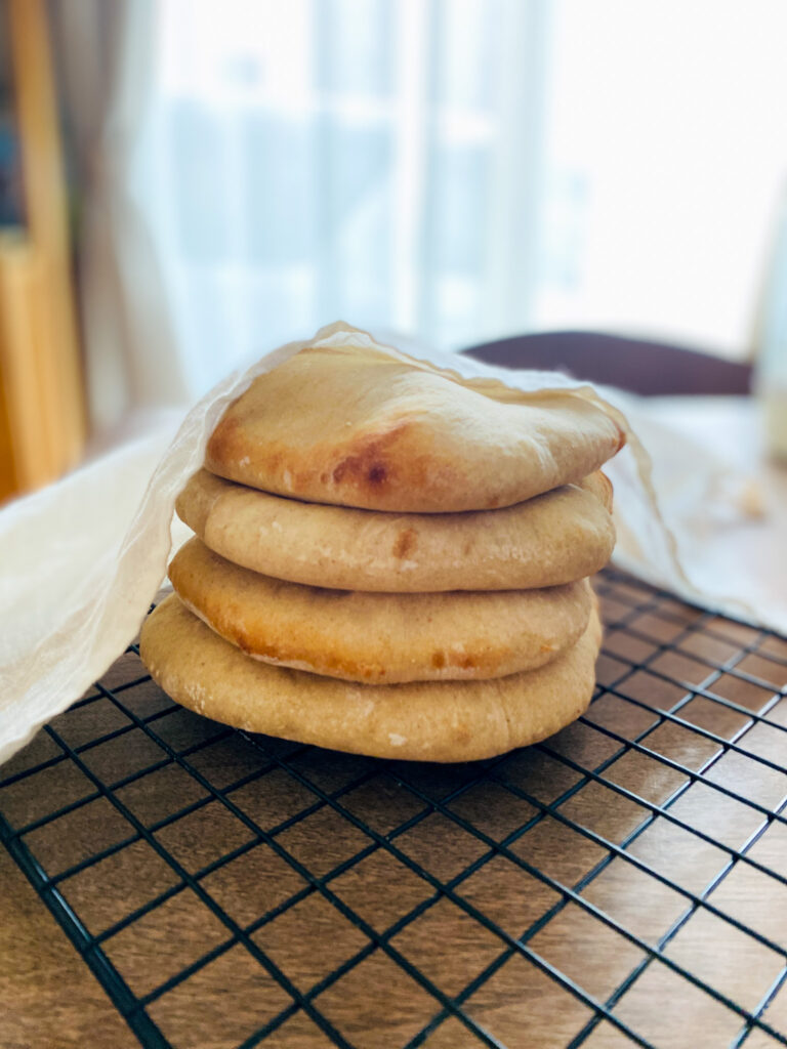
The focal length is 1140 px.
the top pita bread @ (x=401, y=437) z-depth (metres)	0.387
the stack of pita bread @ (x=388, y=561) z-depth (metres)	0.388
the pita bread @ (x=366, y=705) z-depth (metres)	0.403
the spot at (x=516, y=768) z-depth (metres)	0.419
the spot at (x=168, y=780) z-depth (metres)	0.412
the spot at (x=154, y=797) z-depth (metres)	0.403
